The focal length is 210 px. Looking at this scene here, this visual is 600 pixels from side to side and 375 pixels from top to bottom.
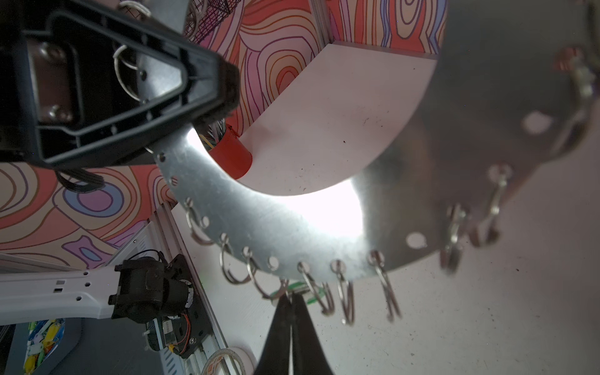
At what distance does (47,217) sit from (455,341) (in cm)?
81.9

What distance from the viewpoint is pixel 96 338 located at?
496mm

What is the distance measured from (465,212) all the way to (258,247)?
62 mm

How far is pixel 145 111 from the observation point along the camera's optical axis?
0.265 feet

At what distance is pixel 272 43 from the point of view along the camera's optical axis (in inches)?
24.92

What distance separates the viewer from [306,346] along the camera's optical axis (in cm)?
6.4

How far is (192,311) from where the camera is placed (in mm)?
421

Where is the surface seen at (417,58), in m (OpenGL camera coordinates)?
(0.316, 0.293, -0.510)

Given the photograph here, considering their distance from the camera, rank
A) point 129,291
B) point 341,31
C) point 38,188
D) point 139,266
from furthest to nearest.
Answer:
point 341,31 → point 38,188 → point 139,266 → point 129,291

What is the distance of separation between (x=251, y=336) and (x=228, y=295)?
0.286 feet

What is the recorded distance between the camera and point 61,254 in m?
0.550

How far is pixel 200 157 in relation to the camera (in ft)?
0.276

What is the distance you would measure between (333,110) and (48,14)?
52.0cm

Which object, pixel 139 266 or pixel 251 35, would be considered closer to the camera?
pixel 139 266

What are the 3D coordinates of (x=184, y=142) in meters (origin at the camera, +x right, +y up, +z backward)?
(-0.043, 0.017, -0.086)

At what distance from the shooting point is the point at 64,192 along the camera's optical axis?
0.491 meters

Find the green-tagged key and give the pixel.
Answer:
[298,290]

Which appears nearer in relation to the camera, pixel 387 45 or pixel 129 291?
pixel 129 291
